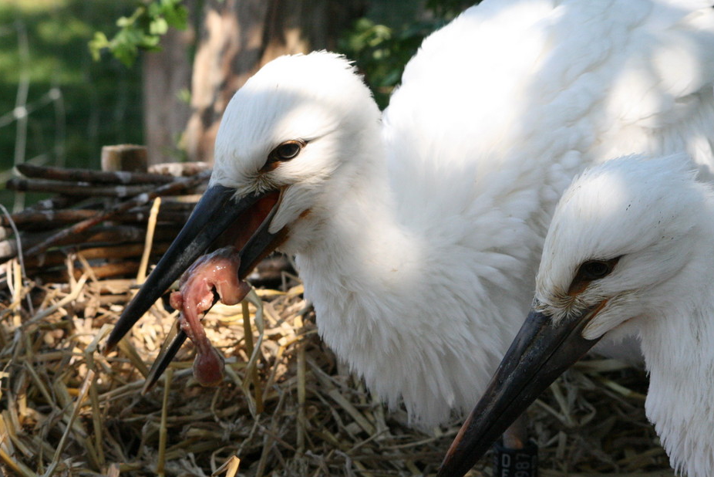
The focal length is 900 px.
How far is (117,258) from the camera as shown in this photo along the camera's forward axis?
11.6ft

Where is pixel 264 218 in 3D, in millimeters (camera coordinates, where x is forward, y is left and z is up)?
(2282, 235, 52)

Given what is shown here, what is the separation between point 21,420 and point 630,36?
88.9 inches

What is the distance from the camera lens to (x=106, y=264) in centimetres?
347

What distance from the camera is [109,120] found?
687cm

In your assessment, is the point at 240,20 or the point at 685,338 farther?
the point at 240,20

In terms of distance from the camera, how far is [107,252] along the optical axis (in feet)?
11.4

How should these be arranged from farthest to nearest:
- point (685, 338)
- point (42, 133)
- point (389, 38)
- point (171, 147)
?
1. point (42, 133)
2. point (171, 147)
3. point (389, 38)
4. point (685, 338)

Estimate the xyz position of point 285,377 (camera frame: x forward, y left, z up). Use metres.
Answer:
(3.19, 0.25, -0.49)

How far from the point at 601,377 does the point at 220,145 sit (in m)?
1.85

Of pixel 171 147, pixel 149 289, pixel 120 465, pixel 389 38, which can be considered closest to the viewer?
pixel 149 289

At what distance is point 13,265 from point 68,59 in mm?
4464

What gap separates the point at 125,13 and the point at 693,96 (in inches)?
239

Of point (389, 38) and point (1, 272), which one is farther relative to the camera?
point (389, 38)

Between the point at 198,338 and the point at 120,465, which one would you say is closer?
the point at 198,338

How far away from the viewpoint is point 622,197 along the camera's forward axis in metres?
1.78

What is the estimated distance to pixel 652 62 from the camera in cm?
272

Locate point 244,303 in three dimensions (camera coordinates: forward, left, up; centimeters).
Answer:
(290, 36, -21)

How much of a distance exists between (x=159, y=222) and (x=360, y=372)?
4.15 feet

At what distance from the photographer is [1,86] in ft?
22.1

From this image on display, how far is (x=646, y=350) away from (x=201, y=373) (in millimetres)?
1060

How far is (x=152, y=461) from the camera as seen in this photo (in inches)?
109

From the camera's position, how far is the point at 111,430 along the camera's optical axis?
2.93 meters
